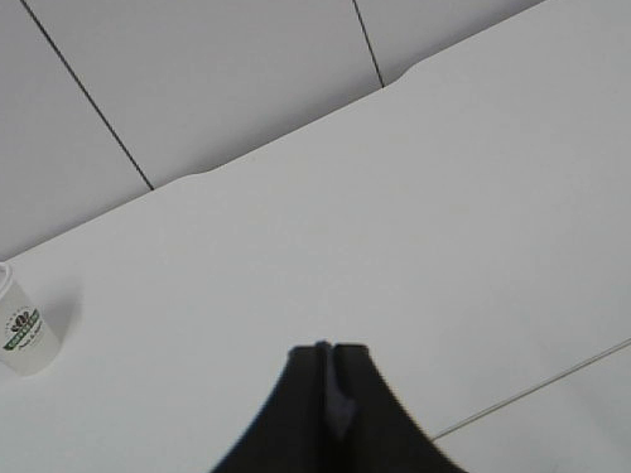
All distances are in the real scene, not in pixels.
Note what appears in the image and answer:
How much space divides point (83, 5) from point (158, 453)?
580 millimetres

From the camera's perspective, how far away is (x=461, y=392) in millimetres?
511

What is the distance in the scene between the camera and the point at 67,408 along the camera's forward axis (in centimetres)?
67.6

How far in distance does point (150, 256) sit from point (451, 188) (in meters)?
0.407

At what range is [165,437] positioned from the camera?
0.595 meters

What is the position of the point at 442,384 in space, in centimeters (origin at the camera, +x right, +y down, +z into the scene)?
(10.6, 12.4, 52.3)

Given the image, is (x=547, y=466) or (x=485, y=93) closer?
(x=547, y=466)

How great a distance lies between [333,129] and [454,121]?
0.189 meters

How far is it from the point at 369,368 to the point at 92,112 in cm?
88.8

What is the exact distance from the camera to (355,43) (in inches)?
37.70

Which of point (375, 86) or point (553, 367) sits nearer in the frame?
point (553, 367)

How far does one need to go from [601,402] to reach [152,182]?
0.740 meters

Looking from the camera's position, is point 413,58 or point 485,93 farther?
point 413,58

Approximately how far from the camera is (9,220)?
96.5cm

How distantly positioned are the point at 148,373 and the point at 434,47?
67.2 cm

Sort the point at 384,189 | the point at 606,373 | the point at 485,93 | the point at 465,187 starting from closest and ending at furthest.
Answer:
the point at 606,373, the point at 465,187, the point at 384,189, the point at 485,93

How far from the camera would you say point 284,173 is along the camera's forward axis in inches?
34.51

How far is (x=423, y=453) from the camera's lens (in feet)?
0.264

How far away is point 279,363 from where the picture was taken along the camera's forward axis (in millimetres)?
609

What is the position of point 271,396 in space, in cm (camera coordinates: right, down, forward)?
(-0.7, 2.5, 9.6)

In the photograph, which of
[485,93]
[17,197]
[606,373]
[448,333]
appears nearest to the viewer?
[606,373]

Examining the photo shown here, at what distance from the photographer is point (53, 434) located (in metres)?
0.654

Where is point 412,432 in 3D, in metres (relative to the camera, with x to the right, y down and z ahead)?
(0.013, 0.027, 0.086)
